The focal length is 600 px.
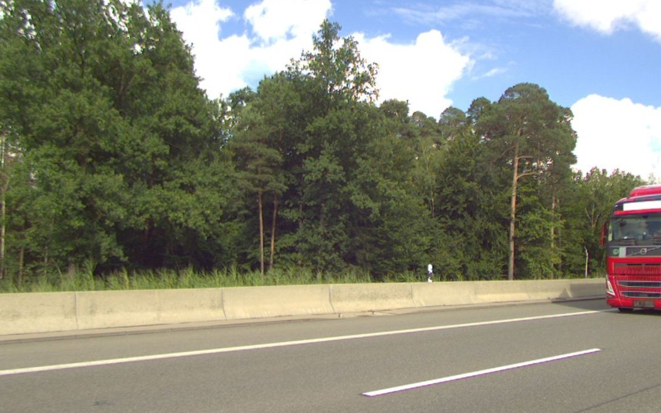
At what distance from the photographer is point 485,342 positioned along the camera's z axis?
1096 cm

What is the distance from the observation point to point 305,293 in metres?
16.0

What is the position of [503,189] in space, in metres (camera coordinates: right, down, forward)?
(18.19, -1.59, 64.80)

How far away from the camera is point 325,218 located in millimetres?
49118

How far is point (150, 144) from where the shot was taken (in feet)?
96.1

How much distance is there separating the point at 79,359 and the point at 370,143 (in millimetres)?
38536

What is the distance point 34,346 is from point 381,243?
4869 cm

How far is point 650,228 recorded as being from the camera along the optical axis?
20.0m

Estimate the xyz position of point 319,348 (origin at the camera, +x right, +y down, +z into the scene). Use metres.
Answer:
(-0.20, 2.29, 9.97)

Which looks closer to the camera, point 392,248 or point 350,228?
point 350,228

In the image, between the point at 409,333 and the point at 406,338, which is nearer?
the point at 406,338

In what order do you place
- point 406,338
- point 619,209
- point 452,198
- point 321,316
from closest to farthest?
point 406,338 < point 321,316 < point 619,209 < point 452,198

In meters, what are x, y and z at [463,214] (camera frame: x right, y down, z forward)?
(16.07, 1.00, 74.40)

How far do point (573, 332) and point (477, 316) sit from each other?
3.81 m

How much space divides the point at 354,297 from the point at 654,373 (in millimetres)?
9735

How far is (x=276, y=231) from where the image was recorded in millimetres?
54949

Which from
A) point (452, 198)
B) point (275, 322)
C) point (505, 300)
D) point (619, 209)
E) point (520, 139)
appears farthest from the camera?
point (452, 198)

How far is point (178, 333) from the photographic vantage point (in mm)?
11701

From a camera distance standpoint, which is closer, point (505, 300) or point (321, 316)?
point (321, 316)

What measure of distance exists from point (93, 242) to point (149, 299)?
14582 millimetres

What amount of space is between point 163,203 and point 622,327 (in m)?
20.0

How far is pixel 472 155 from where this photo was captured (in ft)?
219

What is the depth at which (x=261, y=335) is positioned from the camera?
11578mm
